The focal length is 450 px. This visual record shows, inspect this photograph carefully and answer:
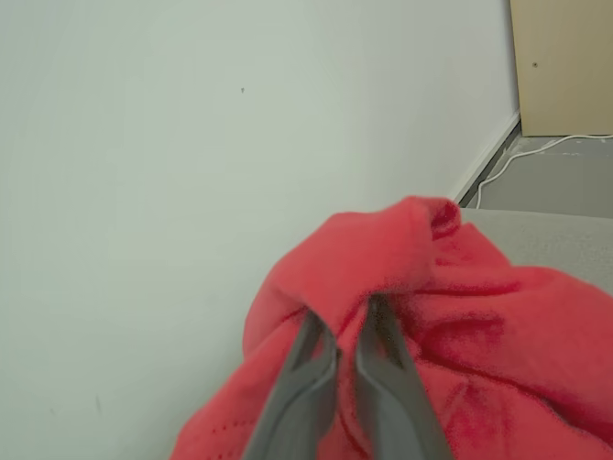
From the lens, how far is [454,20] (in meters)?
0.950

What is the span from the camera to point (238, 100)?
23.53 inches

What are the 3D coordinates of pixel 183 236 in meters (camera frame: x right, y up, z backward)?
(-0.150, -0.009, -0.559)

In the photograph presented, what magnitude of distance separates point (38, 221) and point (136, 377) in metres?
0.206

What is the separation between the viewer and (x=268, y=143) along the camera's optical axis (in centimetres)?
63.7

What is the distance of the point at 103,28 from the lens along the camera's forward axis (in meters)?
0.480

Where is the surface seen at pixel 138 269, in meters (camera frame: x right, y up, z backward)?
(-0.191, -0.046, -0.523)

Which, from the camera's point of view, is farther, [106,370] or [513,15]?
[513,15]

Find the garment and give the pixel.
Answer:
(544,379)

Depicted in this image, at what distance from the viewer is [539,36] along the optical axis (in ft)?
3.700

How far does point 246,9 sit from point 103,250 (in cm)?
34.9

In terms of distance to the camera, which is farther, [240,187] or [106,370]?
[240,187]

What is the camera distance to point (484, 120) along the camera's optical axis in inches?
43.44

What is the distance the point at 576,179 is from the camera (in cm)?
118.1

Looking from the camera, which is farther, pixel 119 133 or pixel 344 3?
pixel 344 3

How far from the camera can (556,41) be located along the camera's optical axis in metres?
1.113

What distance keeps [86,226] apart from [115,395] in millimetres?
195

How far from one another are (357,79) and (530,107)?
75.8cm
